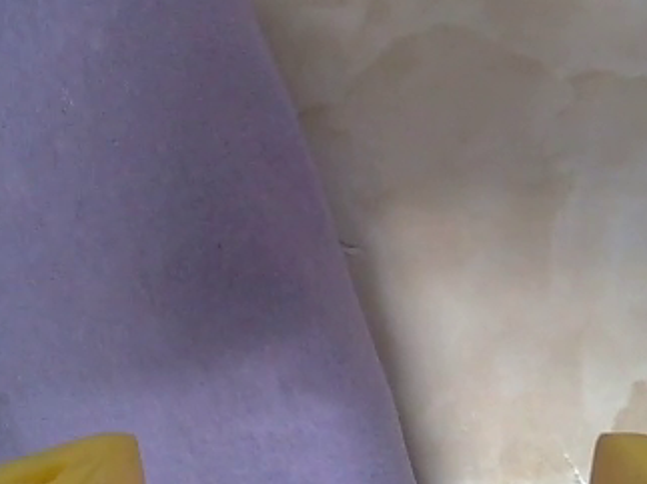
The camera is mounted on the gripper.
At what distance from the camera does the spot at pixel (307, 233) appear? Somewhere near 0.16 meters.
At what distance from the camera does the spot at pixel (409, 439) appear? Somewhere near 0.17 meters.
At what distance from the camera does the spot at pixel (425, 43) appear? Somewhere near 0.16 meters.
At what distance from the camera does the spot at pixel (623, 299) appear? Somewhere near 0.16 meters.
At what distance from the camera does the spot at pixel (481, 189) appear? Somewhere near 0.16 meters.
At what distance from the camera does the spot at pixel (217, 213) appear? Somewhere near 0.15 meters.
